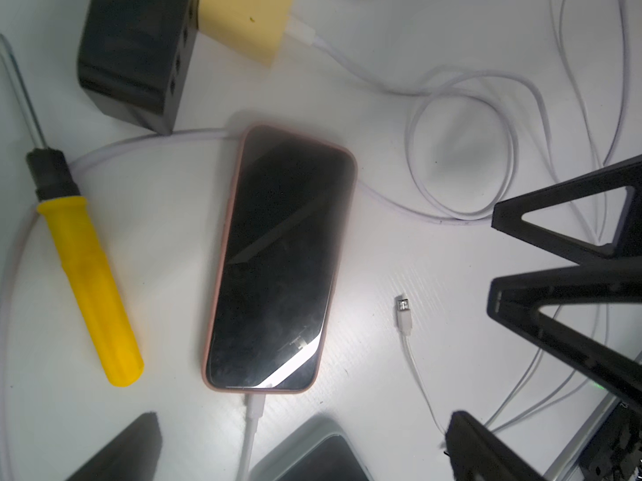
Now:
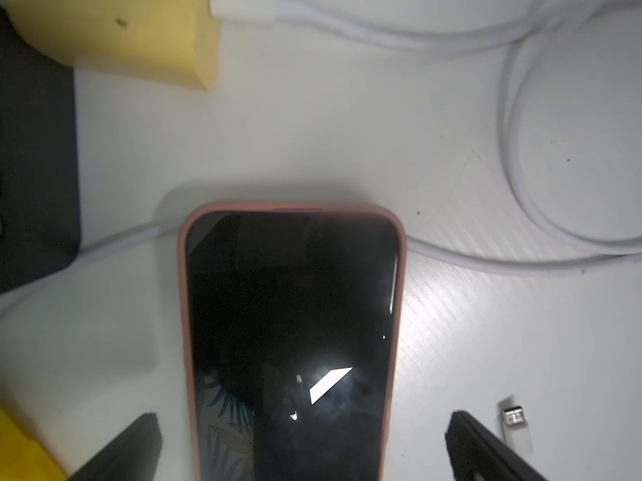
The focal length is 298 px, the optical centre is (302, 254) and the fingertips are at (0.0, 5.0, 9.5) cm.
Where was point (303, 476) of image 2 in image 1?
[281, 309]
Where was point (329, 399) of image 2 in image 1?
[305, 258]
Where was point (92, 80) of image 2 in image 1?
[204, 43]
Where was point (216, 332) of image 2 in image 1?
[250, 198]
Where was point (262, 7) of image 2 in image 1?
[307, 36]
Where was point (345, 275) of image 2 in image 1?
[325, 182]
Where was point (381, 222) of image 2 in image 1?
[347, 158]
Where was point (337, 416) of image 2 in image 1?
[307, 270]
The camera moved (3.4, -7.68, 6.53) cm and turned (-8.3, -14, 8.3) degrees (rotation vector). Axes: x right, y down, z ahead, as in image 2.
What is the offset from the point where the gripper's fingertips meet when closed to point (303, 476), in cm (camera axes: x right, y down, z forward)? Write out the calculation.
In image 1: (281, 309)
Lens distortion: small
With the camera's turn undone = (281, 309) rotated by (8.3, 14, -8.3) degrees = (359, 263)
Shift in y = 263 - 476 = -213 px
Pixels from centre = 263 - 254 = 9 px
Depth = (focal length * move down - pixels from centre * move ahead) / shift = (298 * (-7.68) - 9 * 6.53) / (-213) = (-2288.64 - 58.77) / (-213) = -2347.41 / (-213) = 11.0 cm
Right of the camera ≈ 0.1 cm
Down from the camera ≈ 7.7 cm
From the fingertips = (right, down, depth) - fingertips = (0.1, 7.7, 11.0) - (0.0, 5.0, 9.5) = (0.1, 2.7, 1.5) cm
Between the fingers? no
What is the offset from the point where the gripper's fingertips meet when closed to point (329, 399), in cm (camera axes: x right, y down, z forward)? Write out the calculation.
In image 1: (305, 258)
Lens distortion: small
With the camera's turn undone = (305, 258) rotated by (8.3, 14, -8.3) degrees = (377, 208)
Shift in y = 208 - 399 = -191 px
Pixels from centre = 208 - 254 = -46 px
Depth = (focal length * move down - pixels from centre * move ahead) / shift = (298 * (-7.68) - (-46) * 6.53) / (-191) = (-2288.64 - (-300.38)) / (-191) = -1988.26 / (-191) = 10.4 cm
Right of the camera ≈ 1.0 cm
Down from the camera ≈ 4.8 cm
From the fingertips = (right, down, depth) - fingertips = (1.0, 4.8, 10.4) - (0.0, 5.0, 9.5) = (1.0, -0.2, 0.9) cm
Between the fingers? maybe
